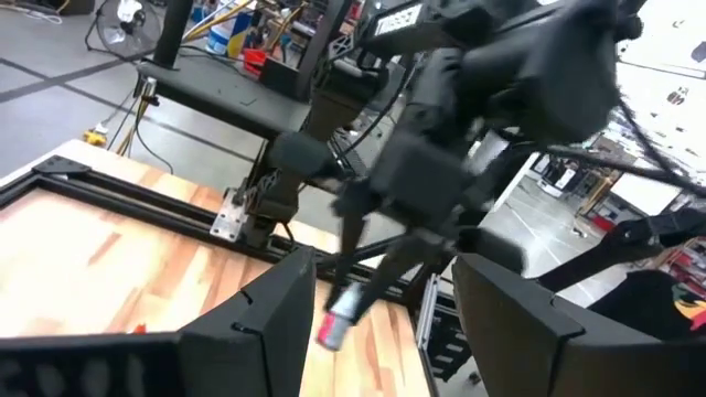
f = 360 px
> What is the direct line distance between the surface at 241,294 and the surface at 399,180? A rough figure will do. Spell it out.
one hundred sixty-nine millimetres
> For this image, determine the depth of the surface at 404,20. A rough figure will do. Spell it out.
three hundred thirty-six millimetres
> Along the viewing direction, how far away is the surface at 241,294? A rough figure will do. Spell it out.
seventy-three millimetres
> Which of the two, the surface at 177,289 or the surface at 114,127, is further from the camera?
the surface at 114,127
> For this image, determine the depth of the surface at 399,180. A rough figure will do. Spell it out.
two hundred thirty millimetres
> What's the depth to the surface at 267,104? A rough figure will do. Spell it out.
one thousand twenty-five millimetres
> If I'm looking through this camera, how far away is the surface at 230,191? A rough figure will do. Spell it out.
seven hundred ninety-six millimetres
